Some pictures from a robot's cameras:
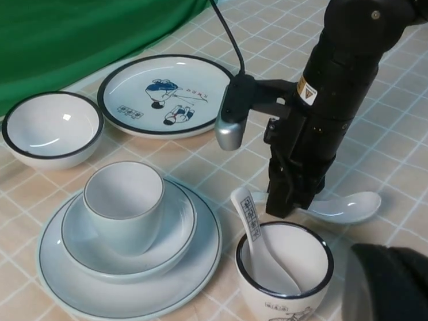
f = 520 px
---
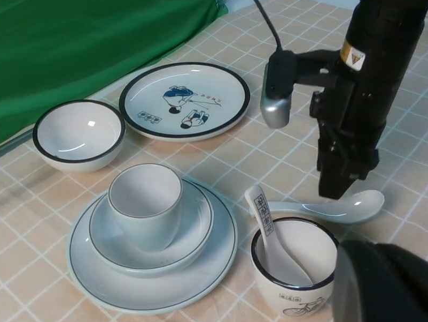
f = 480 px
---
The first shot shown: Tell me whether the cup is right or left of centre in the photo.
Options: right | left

left

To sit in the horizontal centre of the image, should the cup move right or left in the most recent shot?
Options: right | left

right

